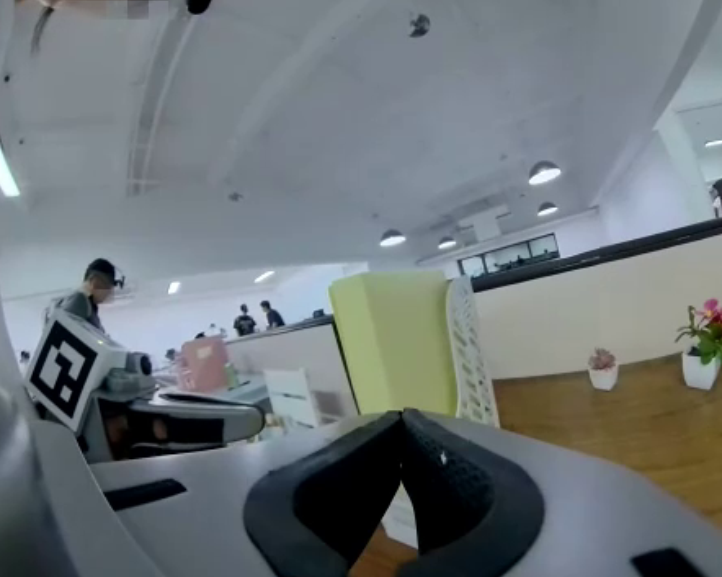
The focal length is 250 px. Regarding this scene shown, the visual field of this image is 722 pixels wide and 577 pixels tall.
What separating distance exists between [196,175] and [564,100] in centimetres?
566.8

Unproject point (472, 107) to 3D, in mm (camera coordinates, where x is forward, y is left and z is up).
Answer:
(2820, -1505, 2635)

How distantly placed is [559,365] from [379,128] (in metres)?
3.713

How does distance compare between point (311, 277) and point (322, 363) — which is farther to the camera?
point (311, 277)

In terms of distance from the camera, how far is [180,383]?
55.01 inches

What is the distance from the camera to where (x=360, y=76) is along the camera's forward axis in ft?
7.695

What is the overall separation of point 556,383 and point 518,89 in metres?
3.962

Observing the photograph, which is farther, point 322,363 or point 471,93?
point 471,93

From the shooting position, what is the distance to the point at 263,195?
4030 mm

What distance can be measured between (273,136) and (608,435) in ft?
12.899

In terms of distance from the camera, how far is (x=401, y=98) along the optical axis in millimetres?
2714

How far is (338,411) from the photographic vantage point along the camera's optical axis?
1085 mm

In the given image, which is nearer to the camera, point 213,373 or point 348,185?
point 213,373

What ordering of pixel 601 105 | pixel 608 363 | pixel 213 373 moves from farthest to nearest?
1. pixel 601 105
2. pixel 213 373
3. pixel 608 363

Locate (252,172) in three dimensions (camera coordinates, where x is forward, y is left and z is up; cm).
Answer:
(357.3, 172.7, 178.3)

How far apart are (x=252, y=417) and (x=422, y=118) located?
12.954 feet

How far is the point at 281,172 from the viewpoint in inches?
147.40

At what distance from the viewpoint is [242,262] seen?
13.652ft

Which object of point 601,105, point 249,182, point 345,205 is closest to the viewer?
point 601,105

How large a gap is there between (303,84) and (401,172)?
239.9 centimetres

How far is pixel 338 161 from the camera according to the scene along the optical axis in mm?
3754

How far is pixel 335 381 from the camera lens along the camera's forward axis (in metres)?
1.065

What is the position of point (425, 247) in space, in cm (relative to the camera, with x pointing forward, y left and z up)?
(703.4, -189.0, 122.2)
